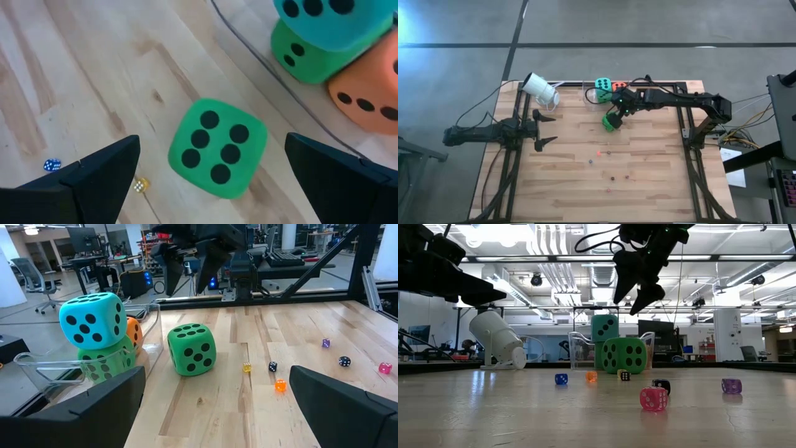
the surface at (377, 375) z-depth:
33.3 cm
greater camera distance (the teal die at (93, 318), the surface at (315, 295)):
the surface at (315, 295)
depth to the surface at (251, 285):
70.3 cm
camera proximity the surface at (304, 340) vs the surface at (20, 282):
the surface at (304, 340)
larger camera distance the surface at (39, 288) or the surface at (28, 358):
the surface at (39, 288)
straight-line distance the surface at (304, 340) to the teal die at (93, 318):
43.7 cm
